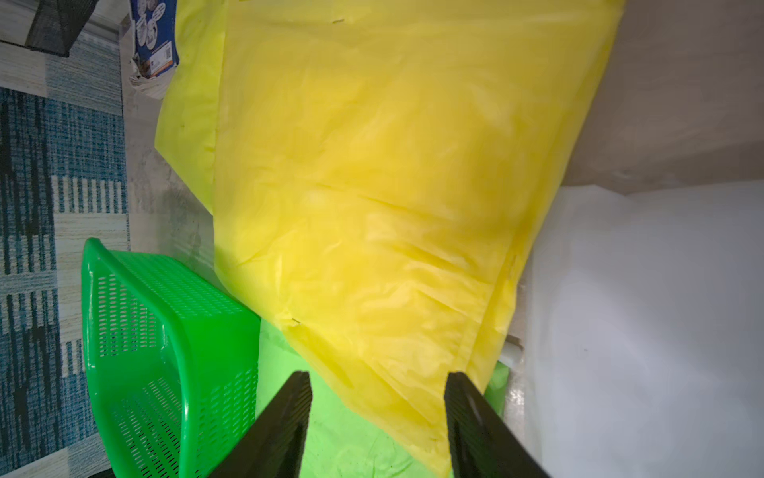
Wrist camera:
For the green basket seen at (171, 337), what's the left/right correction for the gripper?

Should be 17.2 centimeters left.

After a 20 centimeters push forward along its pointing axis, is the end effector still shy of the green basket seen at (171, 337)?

No

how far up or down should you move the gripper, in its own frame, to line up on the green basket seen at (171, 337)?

Shift 8.0 centimeters down.

